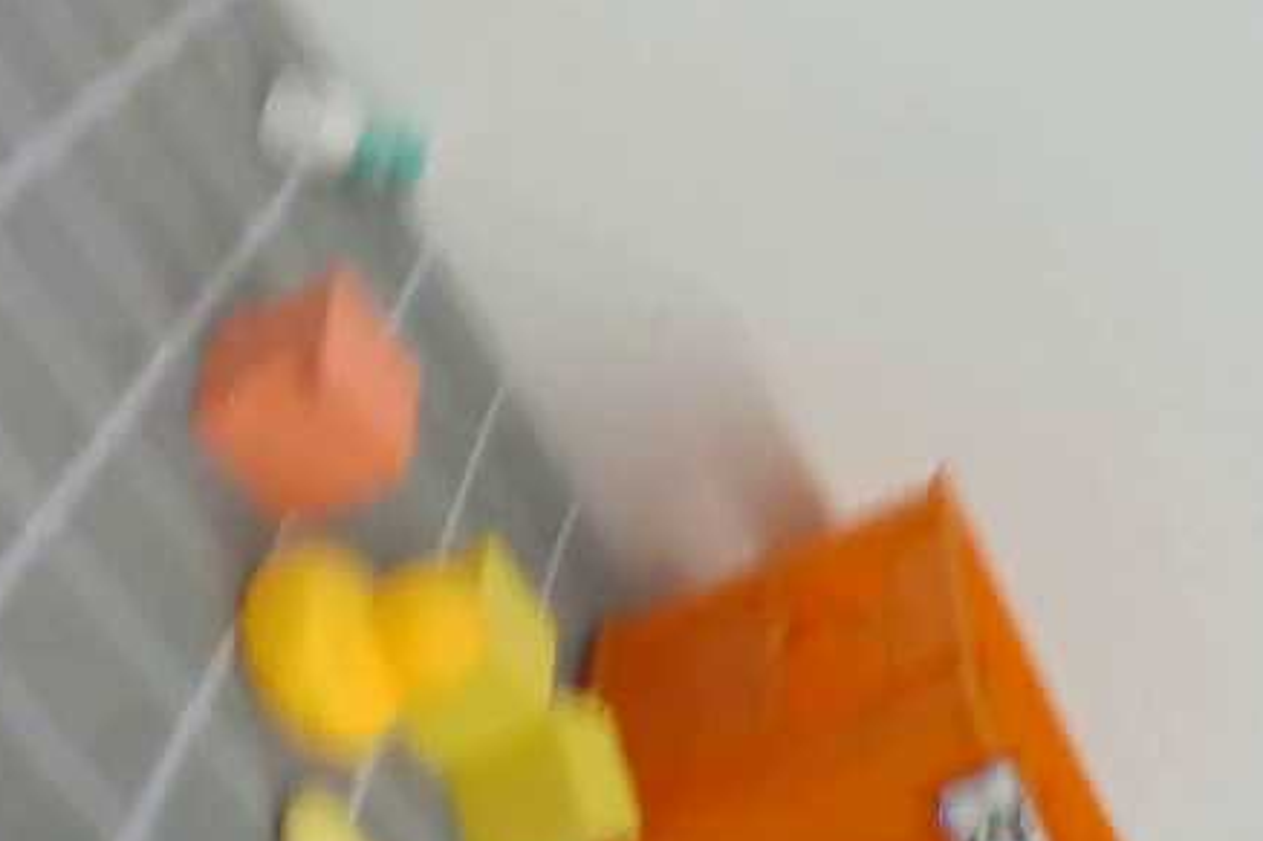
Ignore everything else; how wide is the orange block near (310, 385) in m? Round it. 0.05 m
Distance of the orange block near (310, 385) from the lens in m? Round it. 0.40 m
